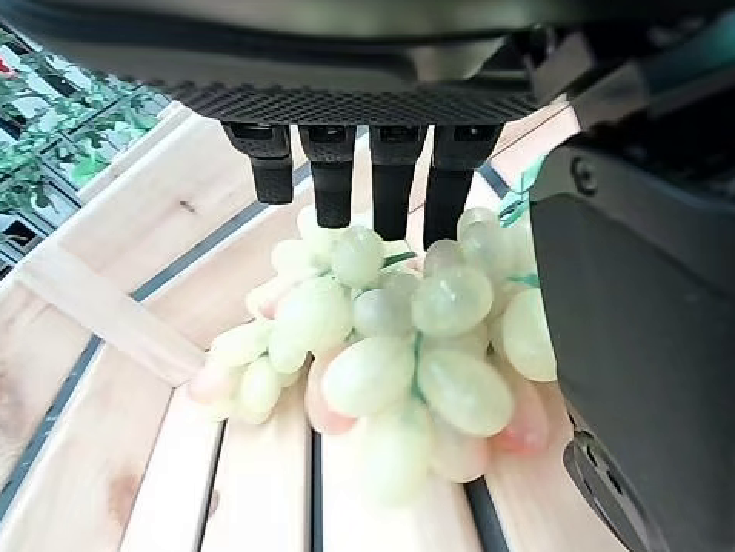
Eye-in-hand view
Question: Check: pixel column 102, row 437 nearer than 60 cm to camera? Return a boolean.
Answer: true

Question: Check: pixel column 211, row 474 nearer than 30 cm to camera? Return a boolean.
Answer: true

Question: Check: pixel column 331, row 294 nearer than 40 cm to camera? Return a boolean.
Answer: true

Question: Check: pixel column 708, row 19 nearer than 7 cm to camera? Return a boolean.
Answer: true

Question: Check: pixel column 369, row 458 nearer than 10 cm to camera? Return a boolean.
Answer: false

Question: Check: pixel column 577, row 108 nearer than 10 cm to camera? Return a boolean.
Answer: true

